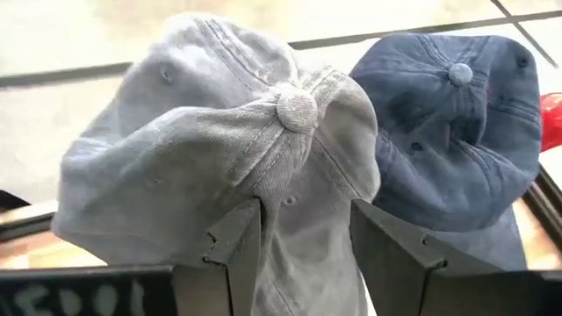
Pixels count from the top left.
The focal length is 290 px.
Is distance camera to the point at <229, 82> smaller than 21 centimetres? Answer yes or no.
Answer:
yes
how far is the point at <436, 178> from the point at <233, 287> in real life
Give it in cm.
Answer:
18 centimetres
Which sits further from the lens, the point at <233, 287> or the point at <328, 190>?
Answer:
the point at <328, 190>
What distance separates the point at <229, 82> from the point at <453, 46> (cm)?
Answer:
19 centimetres
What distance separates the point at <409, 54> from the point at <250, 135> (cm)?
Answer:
17 centimetres
